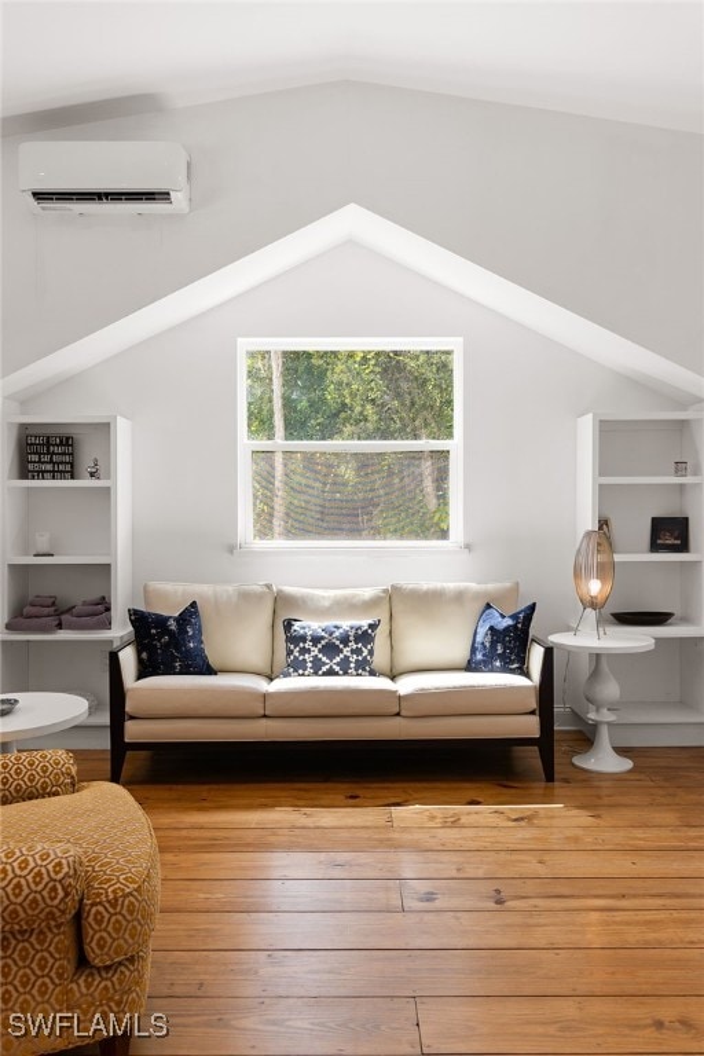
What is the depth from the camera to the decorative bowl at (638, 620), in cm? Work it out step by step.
Edges: (610, 617), (674, 617)
Real size parallel to the image plane ≈ 35.4 cm
Apparent size = 674 - 610 = 64 px
Focal length ≈ 850 px
Depth = focal length × real size / apparent size = 850 × 35.4 / 64 = 470.2 cm
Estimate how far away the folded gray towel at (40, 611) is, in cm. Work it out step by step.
Edges: (21, 611), (59, 609)
Real size parallel to the image plane ≈ 20.8 cm
Apparent size = √((59 - 21)² + (611 - 609)²) = 38 px
Depth = focal length × real size / apparent size = 850 × 20.8 / 38 = 465.3 cm
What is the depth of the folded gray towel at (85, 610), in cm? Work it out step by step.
Edges: (67, 612), (108, 610)
Real size parallel to the image plane ≈ 22.9 cm
Apparent size = √((108 - 67)² + (612 - 610)²) = 41 px
Depth = focal length × real size / apparent size = 850 × 22.9 / 41 = 474.8 cm
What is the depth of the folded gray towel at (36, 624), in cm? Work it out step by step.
Edges: (5, 625), (60, 624)
Real size parallel to the image plane ≈ 29.3 cm
Apparent size = √((60 - 5)² + (625 - 624)²) = 55 px
Depth = focal length × real size / apparent size = 850 × 29.3 / 55 = 452.8 cm
